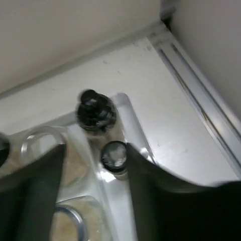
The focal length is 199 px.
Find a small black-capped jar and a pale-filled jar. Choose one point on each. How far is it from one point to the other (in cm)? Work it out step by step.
Small black-capped jar: at (114, 155), depth ≈ 24.7 cm
Pale-filled jar: at (67, 225), depth ≈ 23.2 cm
Difference in the image plane ≈ 9.7 cm
Depth difference = 24.7 - 23.2 = 1.5 cm
Distance = sqrt(difference in the image plane^2 + depth difference^2) = sqrt(9.7^2 + 1.5^2) = 9.8 cm
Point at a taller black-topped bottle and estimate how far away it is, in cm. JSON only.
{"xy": [93, 113], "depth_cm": 26.2}
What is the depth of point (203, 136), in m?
0.336
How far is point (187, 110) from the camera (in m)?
0.361
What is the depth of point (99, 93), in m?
0.415
